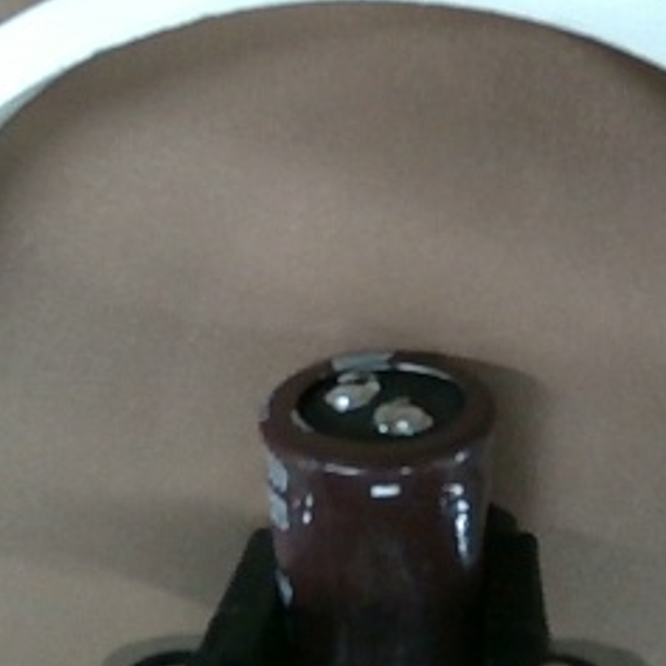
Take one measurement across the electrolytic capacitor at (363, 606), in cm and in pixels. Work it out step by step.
Real size ≈ 2.6 cm
Endpoints: (282, 606), (484, 606)
Apparent size = 484 − 282 = 202 px
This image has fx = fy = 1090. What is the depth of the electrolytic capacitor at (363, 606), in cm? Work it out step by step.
Depth = focal length × real size ÷ apparent size = 1090 × 2.6 ÷ 202 = 14.0 cm
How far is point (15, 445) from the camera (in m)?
0.158
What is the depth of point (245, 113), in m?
0.140
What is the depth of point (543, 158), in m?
0.140
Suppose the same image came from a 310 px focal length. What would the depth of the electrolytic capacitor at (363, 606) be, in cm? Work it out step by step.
Depth = focal length × real size ÷ apparent size = 310 × 2.6 ÷ 202 = 4.0 cm
